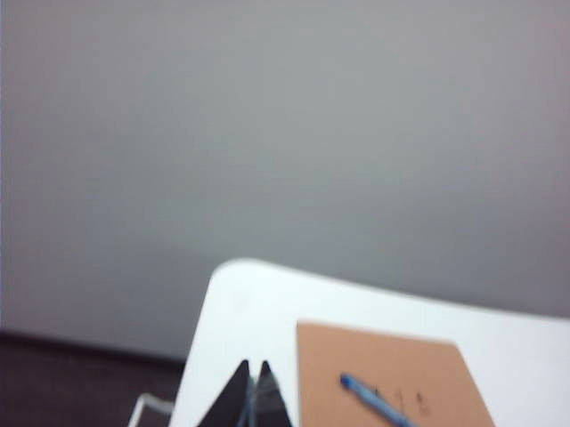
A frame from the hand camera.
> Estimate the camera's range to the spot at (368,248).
~35.7 in.
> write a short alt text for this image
a blue pen-like object resting on a brown board on a white table.
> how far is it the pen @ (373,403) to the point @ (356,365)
~1.8 in.
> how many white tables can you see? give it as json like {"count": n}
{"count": 1}
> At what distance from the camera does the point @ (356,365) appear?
~15.6 in.
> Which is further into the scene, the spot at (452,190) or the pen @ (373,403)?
The spot at (452,190).
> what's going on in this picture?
it's a blurry view of a white table against a plain grey wall, with a flat brown rectangle on the table and a blue stick-like object lying on it.
